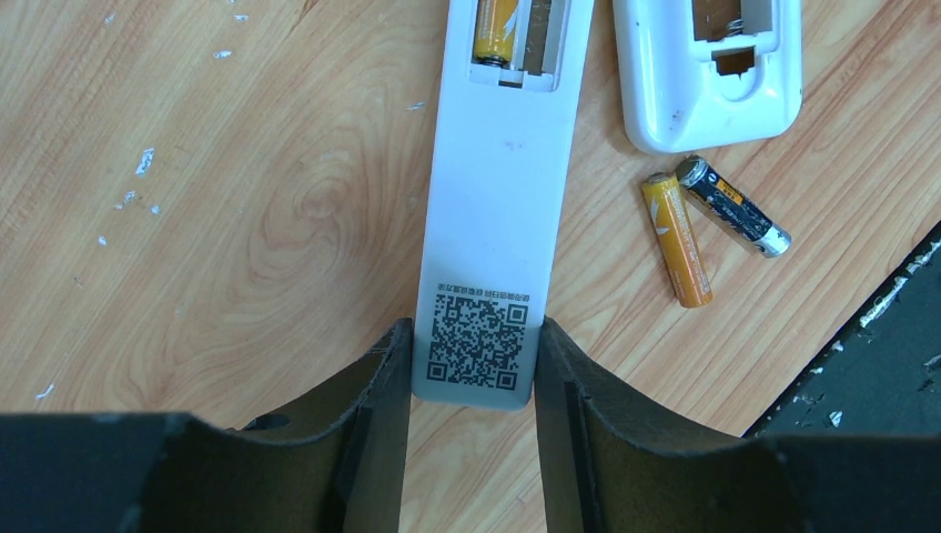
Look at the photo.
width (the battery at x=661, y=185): 1.0 centimeters.
